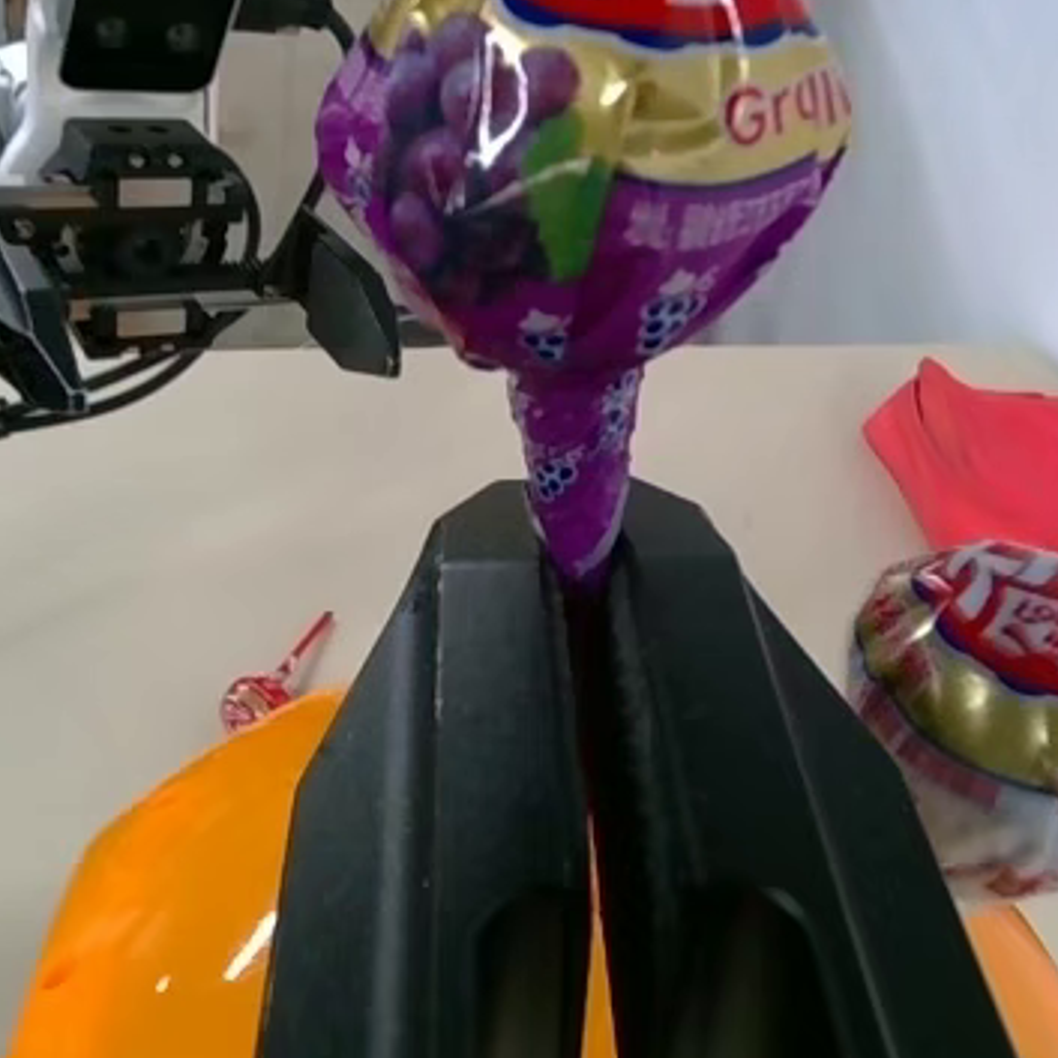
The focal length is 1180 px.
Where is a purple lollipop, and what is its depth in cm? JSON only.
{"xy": [582, 115], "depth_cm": 6.6}
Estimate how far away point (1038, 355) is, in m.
0.848
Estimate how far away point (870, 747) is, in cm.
6.6
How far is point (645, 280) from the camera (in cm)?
6.8
